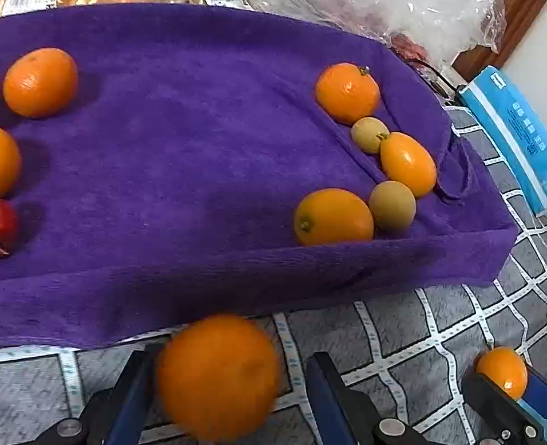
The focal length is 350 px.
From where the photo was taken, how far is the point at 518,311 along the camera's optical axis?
0.195m

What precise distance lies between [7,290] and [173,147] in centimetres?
11.1

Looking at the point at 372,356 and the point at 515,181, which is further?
the point at 515,181

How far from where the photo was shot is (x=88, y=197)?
0.138m

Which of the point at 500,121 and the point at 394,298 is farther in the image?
the point at 500,121

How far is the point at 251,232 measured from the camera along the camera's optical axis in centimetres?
15.6

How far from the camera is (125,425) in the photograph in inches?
2.87

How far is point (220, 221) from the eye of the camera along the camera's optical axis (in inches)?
6.06

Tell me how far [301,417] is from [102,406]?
0.078 m

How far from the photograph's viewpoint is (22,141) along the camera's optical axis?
14.1 cm

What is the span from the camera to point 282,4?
0.865 ft

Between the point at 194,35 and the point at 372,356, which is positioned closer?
the point at 372,356

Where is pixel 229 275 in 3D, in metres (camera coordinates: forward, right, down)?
(0.107, -0.014, 0.016)

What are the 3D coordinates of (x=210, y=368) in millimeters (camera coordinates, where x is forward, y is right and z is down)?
(94, -18, 42)

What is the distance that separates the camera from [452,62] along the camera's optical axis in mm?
539

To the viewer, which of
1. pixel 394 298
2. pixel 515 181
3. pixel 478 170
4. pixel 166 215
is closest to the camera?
pixel 166 215

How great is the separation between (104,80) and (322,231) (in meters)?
0.157

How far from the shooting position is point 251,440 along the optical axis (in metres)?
0.109

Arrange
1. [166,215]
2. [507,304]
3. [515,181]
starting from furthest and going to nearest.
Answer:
1. [515,181]
2. [507,304]
3. [166,215]

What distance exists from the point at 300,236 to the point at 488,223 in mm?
141

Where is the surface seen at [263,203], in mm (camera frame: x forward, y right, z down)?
(168, -5, -9)

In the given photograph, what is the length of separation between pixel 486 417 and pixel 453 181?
150mm

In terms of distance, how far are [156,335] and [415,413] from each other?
0.396ft
